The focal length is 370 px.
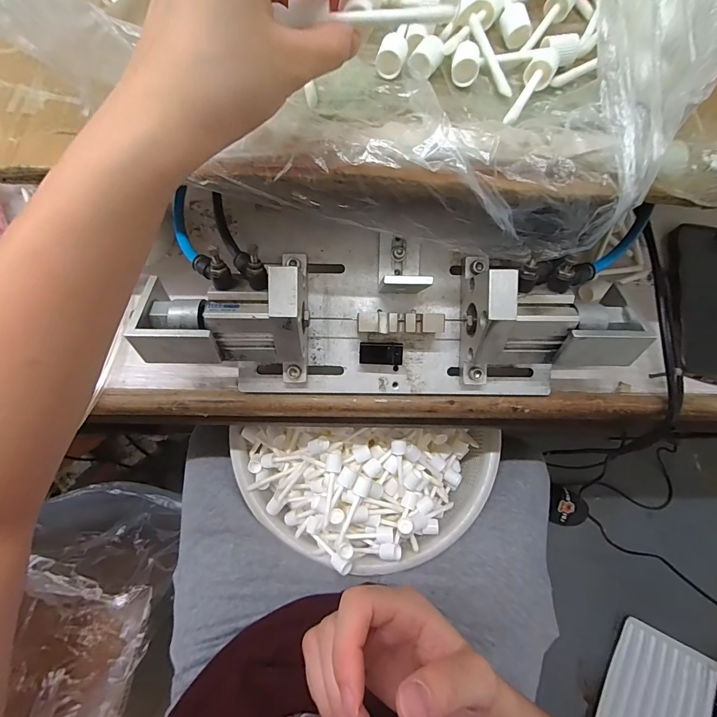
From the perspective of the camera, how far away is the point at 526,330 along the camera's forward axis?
0.275 meters

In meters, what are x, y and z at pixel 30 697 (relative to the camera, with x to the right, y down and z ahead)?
(-0.583, 0.599, 0.666)

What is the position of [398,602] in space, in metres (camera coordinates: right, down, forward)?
(0.021, 0.134, 0.208)

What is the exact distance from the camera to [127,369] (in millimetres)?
350

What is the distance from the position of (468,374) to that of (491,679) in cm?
19.8

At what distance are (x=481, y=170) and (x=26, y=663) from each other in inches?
42.00

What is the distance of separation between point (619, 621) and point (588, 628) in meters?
0.076

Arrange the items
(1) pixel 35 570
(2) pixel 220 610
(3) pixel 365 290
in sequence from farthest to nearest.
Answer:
(1) pixel 35 570
(2) pixel 220 610
(3) pixel 365 290

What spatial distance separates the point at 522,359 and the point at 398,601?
19.3 cm

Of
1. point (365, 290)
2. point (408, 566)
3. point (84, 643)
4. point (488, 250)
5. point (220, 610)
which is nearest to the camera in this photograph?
point (488, 250)

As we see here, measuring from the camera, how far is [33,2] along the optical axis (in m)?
0.167

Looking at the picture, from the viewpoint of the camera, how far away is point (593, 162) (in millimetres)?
218

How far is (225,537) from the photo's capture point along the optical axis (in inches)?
17.72

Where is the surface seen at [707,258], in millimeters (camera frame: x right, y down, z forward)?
(376, -109, 404)

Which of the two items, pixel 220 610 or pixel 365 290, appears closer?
pixel 365 290

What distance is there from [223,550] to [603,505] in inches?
42.18

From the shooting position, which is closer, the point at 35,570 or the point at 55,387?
the point at 55,387

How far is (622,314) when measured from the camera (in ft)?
0.965

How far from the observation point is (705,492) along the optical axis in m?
1.027

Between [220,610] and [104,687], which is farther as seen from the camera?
[104,687]

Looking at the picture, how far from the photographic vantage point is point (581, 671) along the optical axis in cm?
96.1

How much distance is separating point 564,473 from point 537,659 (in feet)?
2.075

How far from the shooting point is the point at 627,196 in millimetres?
218
